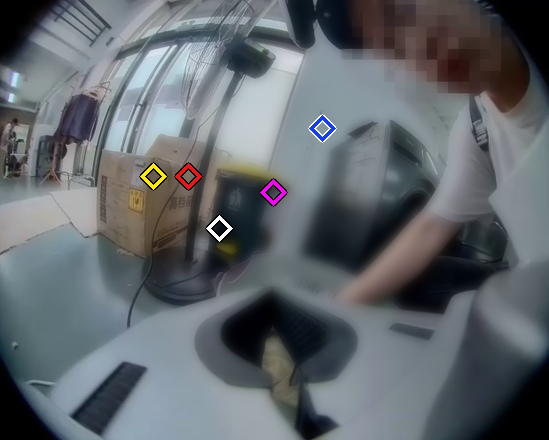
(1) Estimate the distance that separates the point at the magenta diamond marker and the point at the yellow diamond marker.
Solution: 58.9 centimetres.
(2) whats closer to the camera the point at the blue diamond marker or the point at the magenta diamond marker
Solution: The point at the magenta diamond marker.
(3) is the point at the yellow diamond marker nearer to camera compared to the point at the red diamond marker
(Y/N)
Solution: Y.
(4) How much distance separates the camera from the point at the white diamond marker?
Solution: 79.8 centimetres.
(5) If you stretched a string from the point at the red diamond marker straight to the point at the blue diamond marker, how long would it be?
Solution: 111.6 centimetres.
